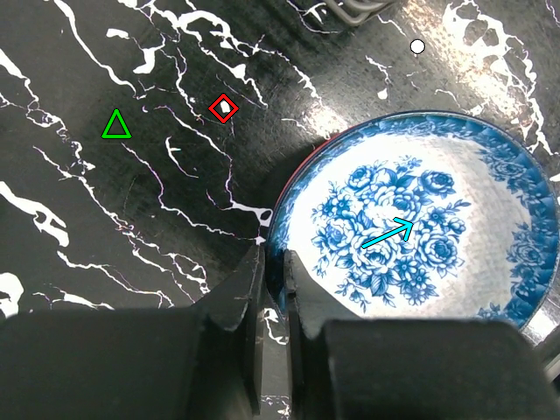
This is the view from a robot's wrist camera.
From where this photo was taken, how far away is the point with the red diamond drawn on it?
approx. 19.2 cm

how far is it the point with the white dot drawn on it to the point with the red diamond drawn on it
approx. 11.6 cm

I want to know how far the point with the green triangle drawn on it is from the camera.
approx. 18.9 cm

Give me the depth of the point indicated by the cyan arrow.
approx. 17.9 cm

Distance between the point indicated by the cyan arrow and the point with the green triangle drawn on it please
approx. 17.0 cm

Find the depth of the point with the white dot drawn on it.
approx. 19.2 cm

